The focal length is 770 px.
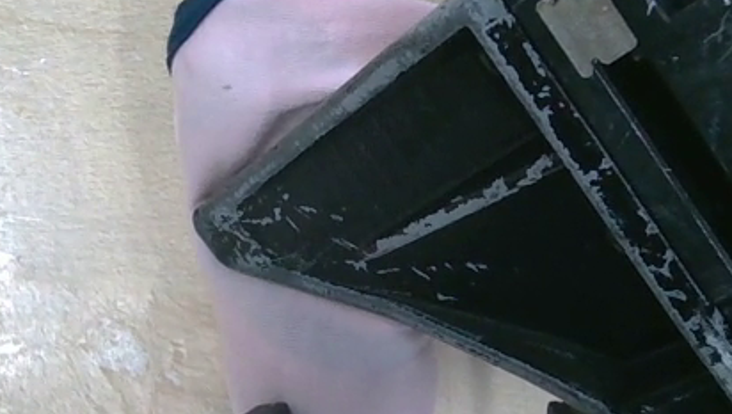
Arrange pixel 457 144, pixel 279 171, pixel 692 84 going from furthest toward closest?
pixel 279 171 → pixel 457 144 → pixel 692 84

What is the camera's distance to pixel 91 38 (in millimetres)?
163

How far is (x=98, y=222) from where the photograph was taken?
16.9 cm

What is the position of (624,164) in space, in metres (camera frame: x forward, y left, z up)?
(0.090, -0.031, 0.005)

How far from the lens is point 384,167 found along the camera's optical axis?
4.72 inches

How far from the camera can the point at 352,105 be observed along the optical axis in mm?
112

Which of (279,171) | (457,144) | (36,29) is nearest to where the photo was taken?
(457,144)

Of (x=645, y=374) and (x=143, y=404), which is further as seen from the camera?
(x=143, y=404)

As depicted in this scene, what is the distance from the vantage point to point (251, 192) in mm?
138

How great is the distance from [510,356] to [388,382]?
4.4cm

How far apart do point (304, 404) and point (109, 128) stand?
7.1 centimetres

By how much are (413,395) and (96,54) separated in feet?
0.319

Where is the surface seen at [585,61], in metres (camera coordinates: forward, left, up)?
(0.078, -0.022, 0.015)

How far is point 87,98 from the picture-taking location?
0.164 m

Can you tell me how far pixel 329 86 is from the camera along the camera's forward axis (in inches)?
5.00

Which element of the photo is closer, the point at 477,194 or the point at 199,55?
the point at 477,194

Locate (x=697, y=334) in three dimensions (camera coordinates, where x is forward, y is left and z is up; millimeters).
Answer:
(95, -42, -16)

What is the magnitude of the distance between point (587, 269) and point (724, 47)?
0.045m

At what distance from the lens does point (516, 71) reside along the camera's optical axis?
0.092m

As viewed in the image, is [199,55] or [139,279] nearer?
[199,55]

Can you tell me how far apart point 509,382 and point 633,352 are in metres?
0.079

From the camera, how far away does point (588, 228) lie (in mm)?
107
